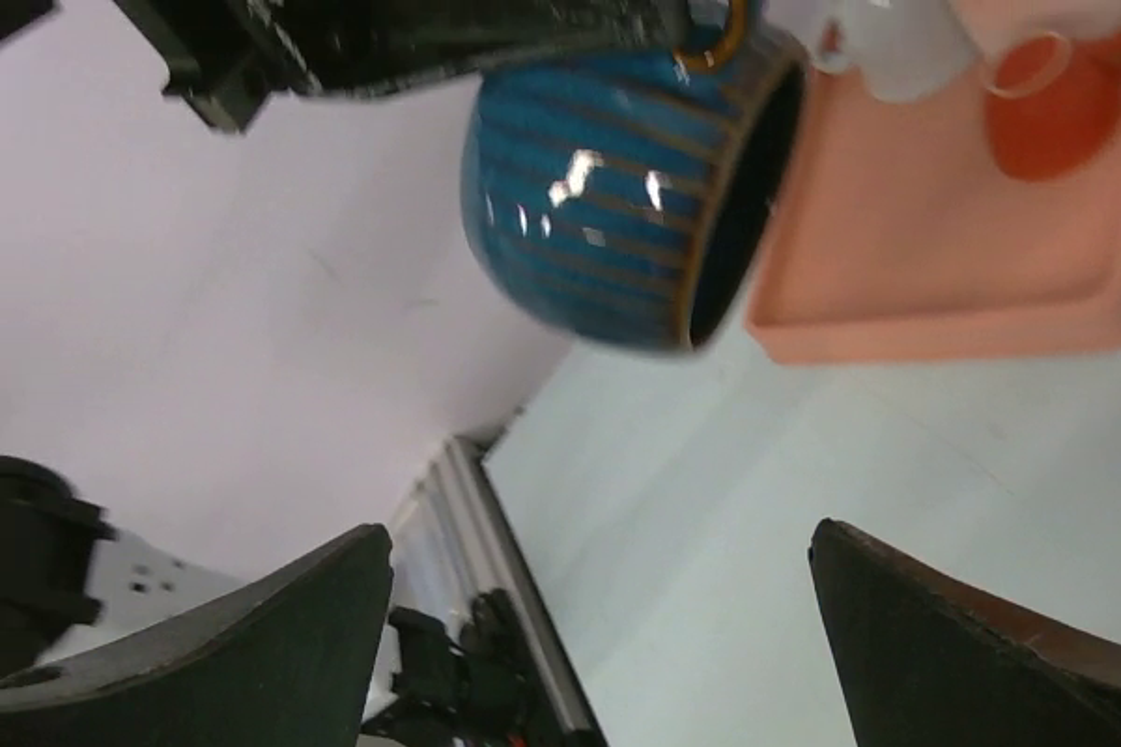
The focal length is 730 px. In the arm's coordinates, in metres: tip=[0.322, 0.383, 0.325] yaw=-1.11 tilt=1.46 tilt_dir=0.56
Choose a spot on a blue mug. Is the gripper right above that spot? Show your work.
Blue mug: at (608, 206)
Where the gripper would land: (1042, 707)
Gap right in the picture ≈ 0.026 m (measured in the arm's xy plane; from this camera angle, the point appears left of the landing spot)
Gap up in the picture ≈ 0.053 m
Picture right, in the arm's axes = (cos(yaw), sin(yaw)) = (cos(-1.11), sin(-1.11)) = (0.445, -0.896)
Picture up, in the arm's axes = (-sin(yaw), cos(yaw)) = (0.896, 0.445)
Move = gap right × picture right + gap up × picture up = 0.026 × (0.445, -0.896) + 0.053 × (0.896, 0.445) = (0.059, 0.000) m
Goal = tip + move = (0.322, 0.383) + (0.059, 0.000) = (0.381, 0.383) m
Distance to move = √(0.059² + 0.000²) = 0.059 m
Lined up (within 0.02 m)? 0.059 ≥ 0.02, so no
